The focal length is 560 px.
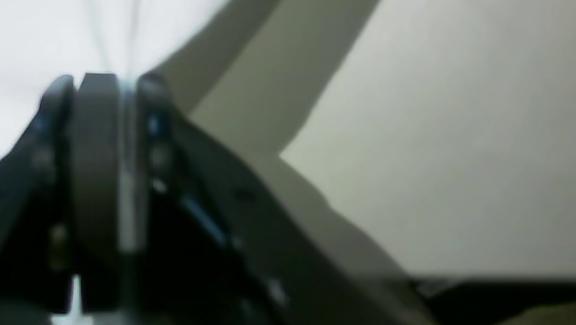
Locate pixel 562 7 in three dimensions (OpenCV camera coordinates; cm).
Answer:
(5.8, -3.4, 13.9)

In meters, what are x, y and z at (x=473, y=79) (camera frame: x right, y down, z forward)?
(0.041, -0.019, 0.143)

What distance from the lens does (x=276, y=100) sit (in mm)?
149

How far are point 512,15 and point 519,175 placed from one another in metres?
0.036

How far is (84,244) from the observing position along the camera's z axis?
9.0 centimetres

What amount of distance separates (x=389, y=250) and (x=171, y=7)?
0.260ft

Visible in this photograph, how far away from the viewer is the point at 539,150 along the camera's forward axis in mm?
141

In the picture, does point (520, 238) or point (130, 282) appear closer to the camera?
point (130, 282)

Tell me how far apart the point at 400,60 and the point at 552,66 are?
0.031 meters

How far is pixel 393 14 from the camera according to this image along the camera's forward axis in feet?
0.476

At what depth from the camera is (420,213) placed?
5.77 inches

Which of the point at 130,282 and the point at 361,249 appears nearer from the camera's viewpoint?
the point at 130,282

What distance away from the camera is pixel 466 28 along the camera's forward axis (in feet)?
0.467

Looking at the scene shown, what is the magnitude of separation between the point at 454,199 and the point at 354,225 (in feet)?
0.077

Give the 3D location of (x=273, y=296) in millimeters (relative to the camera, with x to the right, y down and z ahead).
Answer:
(-2, 15, 66)

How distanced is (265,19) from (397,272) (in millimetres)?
71

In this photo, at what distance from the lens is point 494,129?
14.2cm

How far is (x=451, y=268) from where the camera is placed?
0.478 feet

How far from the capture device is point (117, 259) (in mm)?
92
